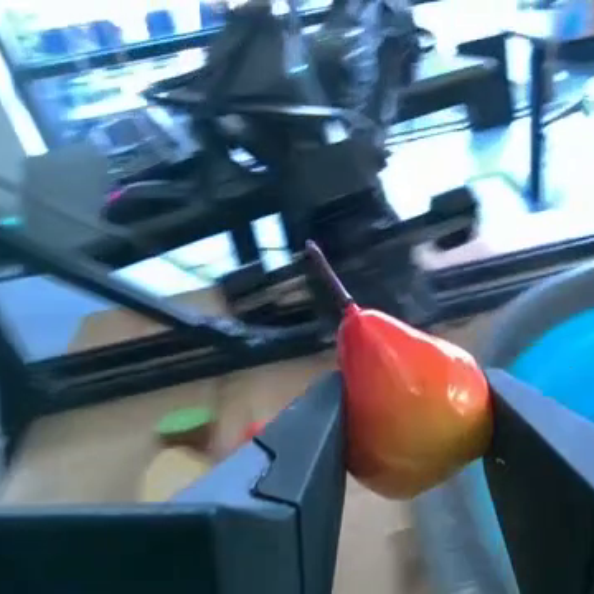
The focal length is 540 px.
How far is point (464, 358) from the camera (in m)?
0.10
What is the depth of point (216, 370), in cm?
54.8
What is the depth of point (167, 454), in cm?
42.2
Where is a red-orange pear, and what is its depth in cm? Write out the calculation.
Pixel: (414, 380)
Edge pixels: (342, 373), (463, 351)
Size in the image = √((463 − 342)² + (373 − 351)²) = 123 px
Real size ≈ 2.3 cm
Distance = focal length × real size ÷ size in the image = 540 × 2.3 ÷ 123 = 10.1 cm
